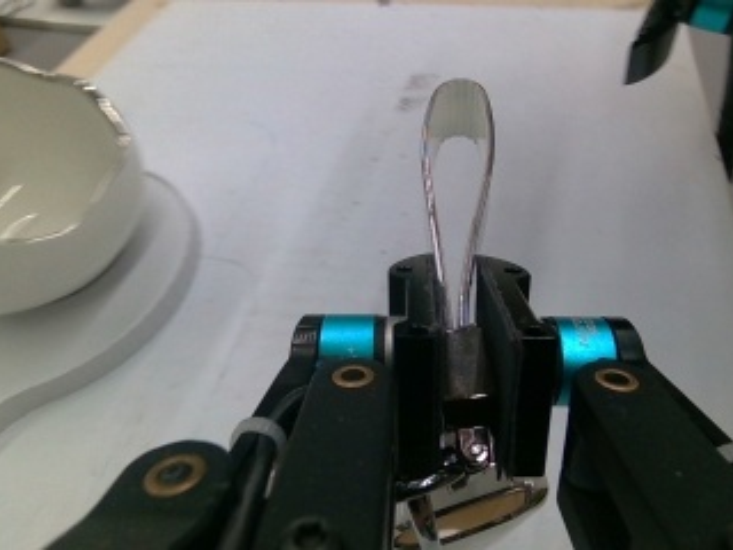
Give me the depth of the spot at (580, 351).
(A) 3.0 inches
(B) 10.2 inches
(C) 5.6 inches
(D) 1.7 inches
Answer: A
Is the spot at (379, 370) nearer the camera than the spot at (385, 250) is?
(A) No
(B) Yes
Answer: B
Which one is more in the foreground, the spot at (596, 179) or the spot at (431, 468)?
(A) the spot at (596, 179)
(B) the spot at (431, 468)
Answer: B
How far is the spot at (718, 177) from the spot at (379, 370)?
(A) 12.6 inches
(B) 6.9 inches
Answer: A
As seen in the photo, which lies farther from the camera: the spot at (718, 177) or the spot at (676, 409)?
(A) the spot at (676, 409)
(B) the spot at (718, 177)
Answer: B
